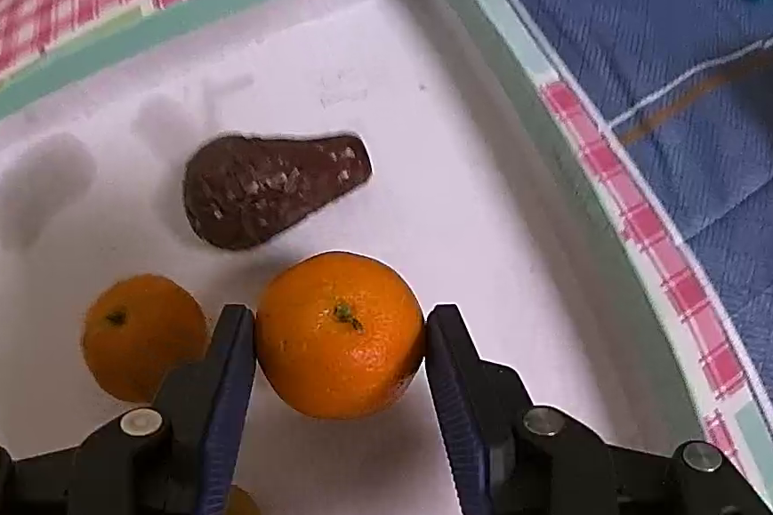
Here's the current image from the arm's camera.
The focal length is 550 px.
Operator: If a level laser beam moves downward across the image from its top, which of the smaller orange near (147, 325) or the dark fruit near (245, 189) does it cross first?
Robot: the dark fruit
Operator: Suppose the smaller orange near (147, 325) and a cup placed at the exact middle of the image trade positions. Which way does the smaller orange near (147, 325) travel, left or right?
Robot: right
